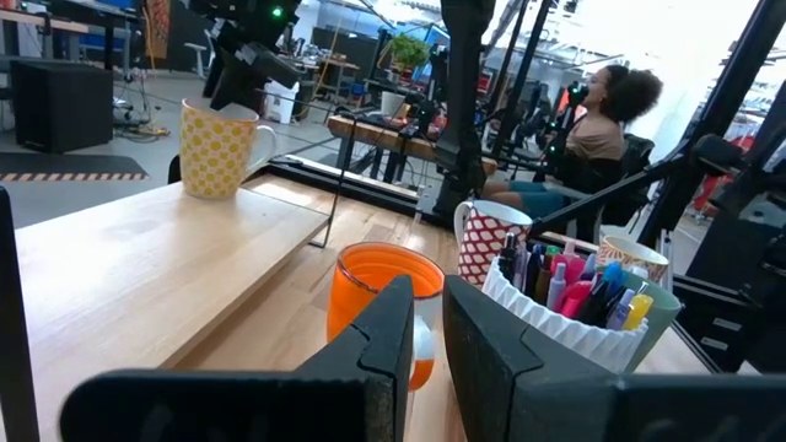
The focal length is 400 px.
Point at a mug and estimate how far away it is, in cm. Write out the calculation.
Pixel: (216, 130)
Endpoints: (225, 197), (230, 104)
Size in the image = √((230 − 225)² + (197 − 104)²) = 93 px
Real size ≈ 11.4 cm
Distance = focal length × real size ÷ size in the image = 400 × 11.4 ÷ 93 = 49.0 cm
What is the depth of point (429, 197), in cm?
82.0
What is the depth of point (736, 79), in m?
0.592
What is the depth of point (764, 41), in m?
0.570
